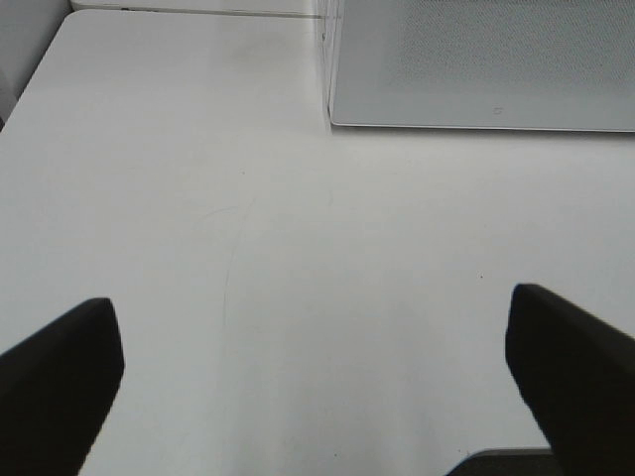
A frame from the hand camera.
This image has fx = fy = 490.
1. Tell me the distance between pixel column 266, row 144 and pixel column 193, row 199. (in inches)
4.2
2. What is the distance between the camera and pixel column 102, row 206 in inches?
18.5
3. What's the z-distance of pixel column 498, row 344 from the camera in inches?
15.4
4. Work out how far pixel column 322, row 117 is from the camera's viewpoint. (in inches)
22.5
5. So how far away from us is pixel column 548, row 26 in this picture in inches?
18.2
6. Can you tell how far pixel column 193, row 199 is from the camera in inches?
18.9
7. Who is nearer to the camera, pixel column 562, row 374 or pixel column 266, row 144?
pixel column 562, row 374
